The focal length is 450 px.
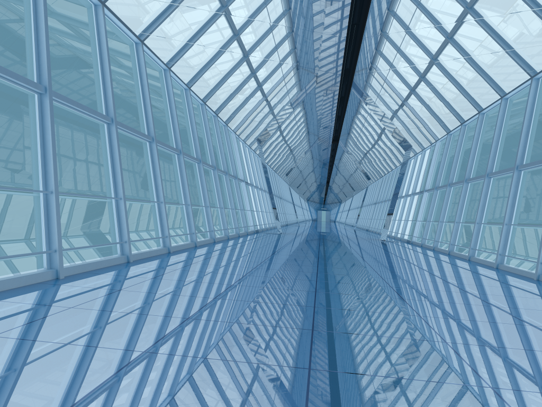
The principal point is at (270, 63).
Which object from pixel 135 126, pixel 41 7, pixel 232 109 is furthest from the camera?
pixel 135 126

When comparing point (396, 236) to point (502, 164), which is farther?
point (502, 164)

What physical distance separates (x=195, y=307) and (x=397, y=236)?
18.0 m

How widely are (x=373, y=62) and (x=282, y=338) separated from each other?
5.80m

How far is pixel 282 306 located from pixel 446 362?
1.82 metres

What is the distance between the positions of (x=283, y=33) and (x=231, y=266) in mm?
3928

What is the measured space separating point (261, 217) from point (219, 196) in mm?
6562

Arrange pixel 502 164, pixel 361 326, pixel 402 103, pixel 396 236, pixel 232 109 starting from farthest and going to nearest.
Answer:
pixel 502 164 > pixel 396 236 > pixel 232 109 > pixel 402 103 > pixel 361 326

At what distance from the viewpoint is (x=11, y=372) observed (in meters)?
2.28

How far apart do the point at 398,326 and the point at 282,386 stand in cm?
192

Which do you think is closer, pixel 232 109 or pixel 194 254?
pixel 194 254

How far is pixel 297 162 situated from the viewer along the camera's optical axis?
27.5 m

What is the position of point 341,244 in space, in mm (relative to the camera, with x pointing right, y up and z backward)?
(2392, -6163, -15288)

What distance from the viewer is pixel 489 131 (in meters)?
31.1

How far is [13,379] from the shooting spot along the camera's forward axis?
2205mm

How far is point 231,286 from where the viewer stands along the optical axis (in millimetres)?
5337

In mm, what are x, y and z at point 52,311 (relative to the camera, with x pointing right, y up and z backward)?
(-1760, -1989, -3604)

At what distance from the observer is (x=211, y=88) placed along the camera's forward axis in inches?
525

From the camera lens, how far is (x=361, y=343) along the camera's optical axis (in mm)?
3223

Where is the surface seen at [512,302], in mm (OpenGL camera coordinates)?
(2935, -2901, -5455)

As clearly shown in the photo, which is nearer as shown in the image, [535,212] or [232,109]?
[232,109]

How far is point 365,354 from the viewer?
296cm

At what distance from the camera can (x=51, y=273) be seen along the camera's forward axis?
5063 millimetres
